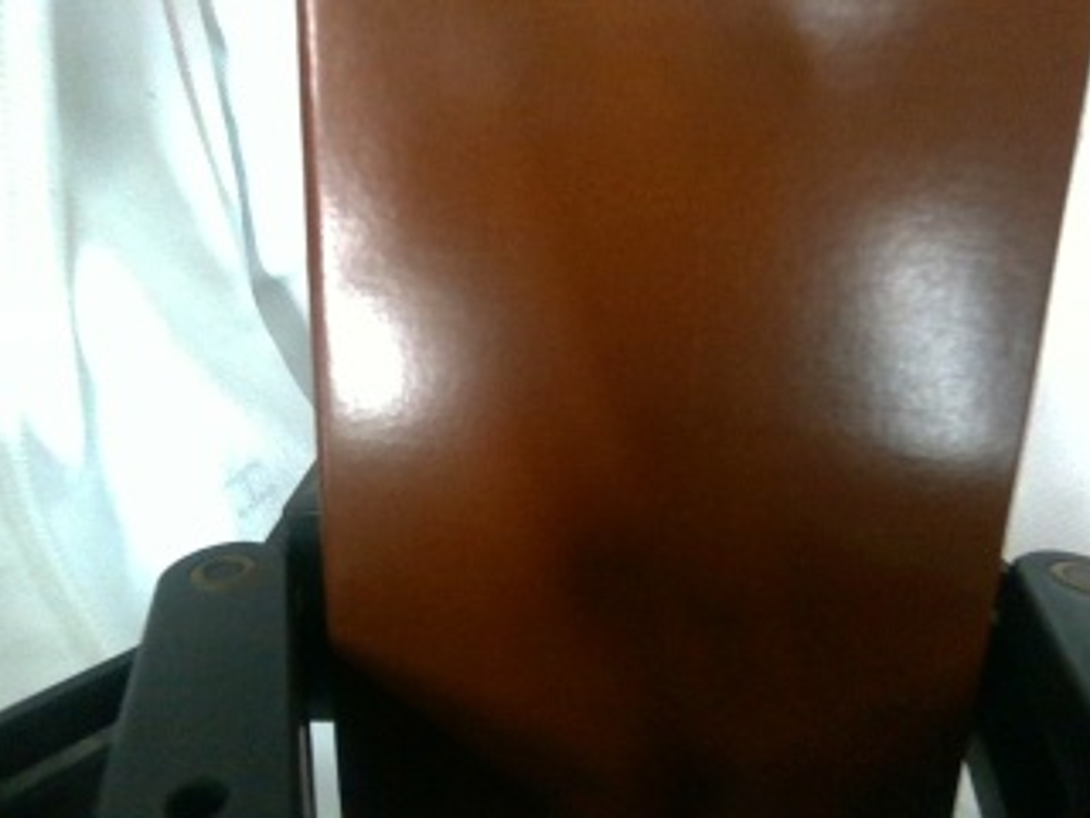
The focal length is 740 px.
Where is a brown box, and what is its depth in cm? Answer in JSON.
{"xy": [679, 342], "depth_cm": 6.4}
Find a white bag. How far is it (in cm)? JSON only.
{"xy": [32, 342], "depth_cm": 12.4}
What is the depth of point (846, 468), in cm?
6.6
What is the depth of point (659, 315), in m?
0.064
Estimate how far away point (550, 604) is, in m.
0.070
